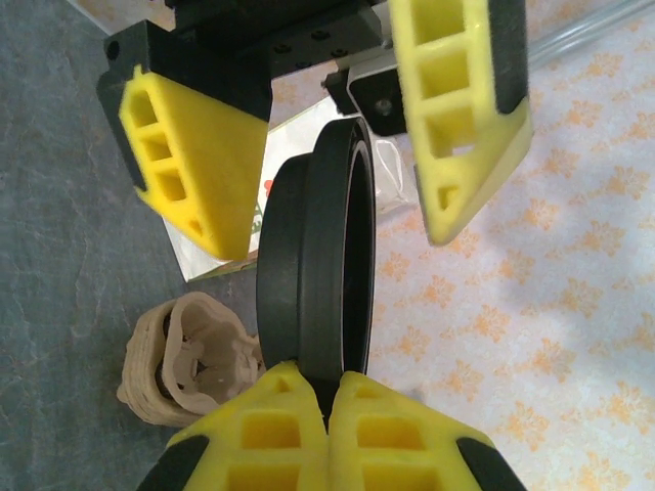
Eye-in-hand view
Out of the point at x=429, y=220 and the point at x=99, y=196, closest to the camera is the point at x=429, y=220.
Along the optical axis, the point at x=208, y=260 is offset behind the black lid at x=313, y=256 by 382 mm.
The z-distance from the camera to the point at x=195, y=175 is 125 mm.
Along the camera's viewing axis, the point at x=158, y=191 is 127 mm out.
The Euclidean distance from the point at x=208, y=260 to the black lid at x=313, y=256 measures 407 mm.
Looking through the camera, the point at x=415, y=239 is about 718 mm away.
distance from the point at x=195, y=175 to the point at x=158, y=191 is roughly 14 mm
